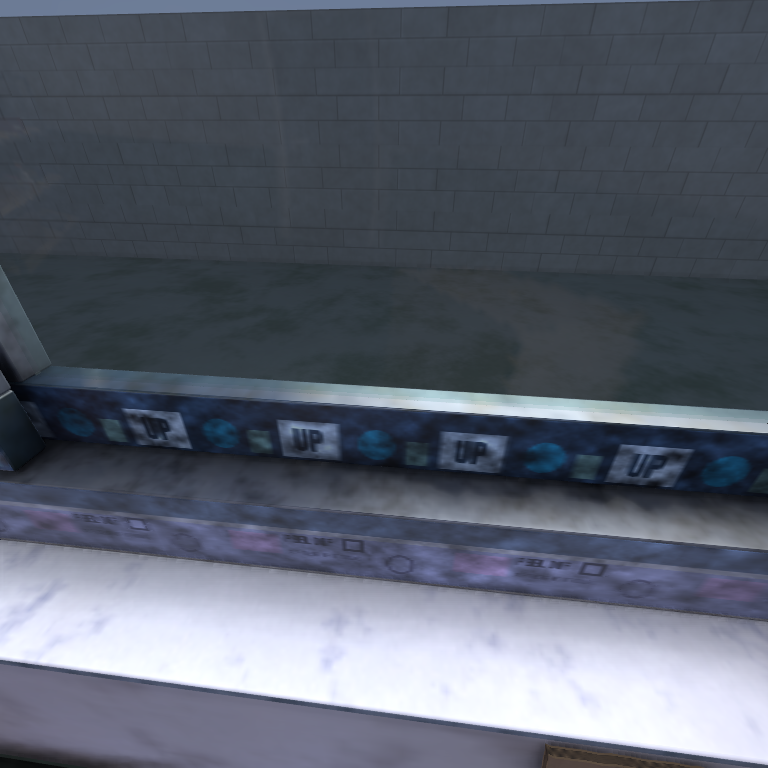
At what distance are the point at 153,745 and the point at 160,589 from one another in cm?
14.7

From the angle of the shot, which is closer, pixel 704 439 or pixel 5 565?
pixel 704 439

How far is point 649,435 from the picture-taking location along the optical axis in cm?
22.5

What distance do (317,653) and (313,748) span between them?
92 millimetres

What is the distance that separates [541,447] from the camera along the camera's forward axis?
238mm

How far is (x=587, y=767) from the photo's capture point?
0.204 metres

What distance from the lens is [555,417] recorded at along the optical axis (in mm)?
229

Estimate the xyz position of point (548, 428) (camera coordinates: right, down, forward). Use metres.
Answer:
(0.099, 0.027, 0.230)

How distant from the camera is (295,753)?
0.268 metres

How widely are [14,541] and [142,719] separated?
16.1cm

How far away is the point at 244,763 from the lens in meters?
0.295

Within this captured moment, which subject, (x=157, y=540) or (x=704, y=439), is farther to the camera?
(x=157, y=540)

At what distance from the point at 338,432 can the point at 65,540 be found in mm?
225

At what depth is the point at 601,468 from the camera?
242 mm

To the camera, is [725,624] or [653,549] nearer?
[653,549]

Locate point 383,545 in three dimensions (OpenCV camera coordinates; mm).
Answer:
(0, 104, 246)

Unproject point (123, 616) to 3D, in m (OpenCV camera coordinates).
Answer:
(-0.166, 0.148, 0.244)

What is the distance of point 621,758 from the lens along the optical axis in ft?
0.676

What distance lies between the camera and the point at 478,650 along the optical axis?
0.229m

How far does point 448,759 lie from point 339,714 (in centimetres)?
8.3

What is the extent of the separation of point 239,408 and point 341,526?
10.0 centimetres

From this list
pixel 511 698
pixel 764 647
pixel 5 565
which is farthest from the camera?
pixel 5 565

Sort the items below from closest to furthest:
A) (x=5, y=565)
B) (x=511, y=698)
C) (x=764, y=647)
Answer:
1. (x=511, y=698)
2. (x=764, y=647)
3. (x=5, y=565)
